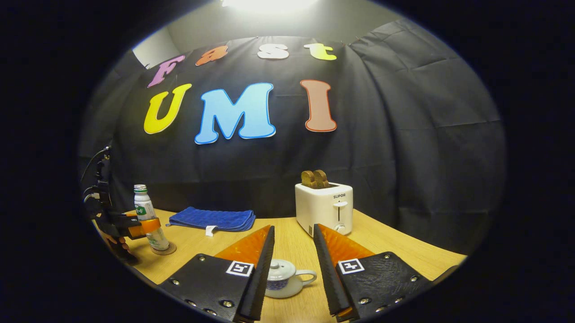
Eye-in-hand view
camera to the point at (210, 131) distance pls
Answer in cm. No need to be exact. 53 cm
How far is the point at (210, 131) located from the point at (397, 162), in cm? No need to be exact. 81 cm
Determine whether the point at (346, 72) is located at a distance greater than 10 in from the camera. yes
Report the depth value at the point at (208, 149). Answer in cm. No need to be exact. 54 cm
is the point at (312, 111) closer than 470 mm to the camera no
